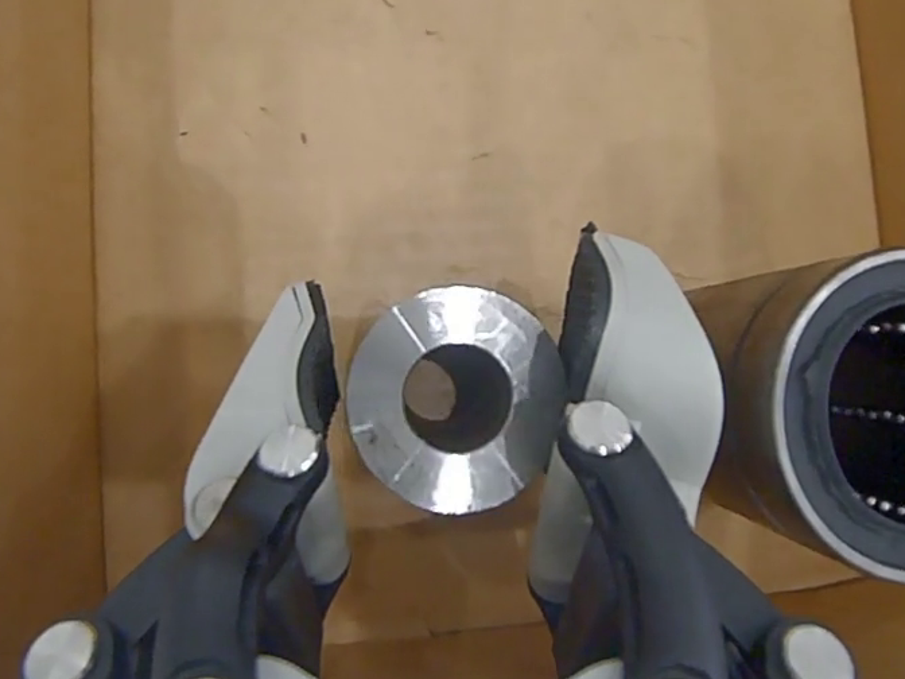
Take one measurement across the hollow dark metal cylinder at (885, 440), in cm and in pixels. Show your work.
Real size: about 4.9 cm
Endpoints: (867, 253), (899, 579)
Apparent size = sqrt((899 - 867)^2 + (579 - 253)^2) = 328 px
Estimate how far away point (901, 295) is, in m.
0.098
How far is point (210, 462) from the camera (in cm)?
9.2
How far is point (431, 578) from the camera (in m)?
0.154
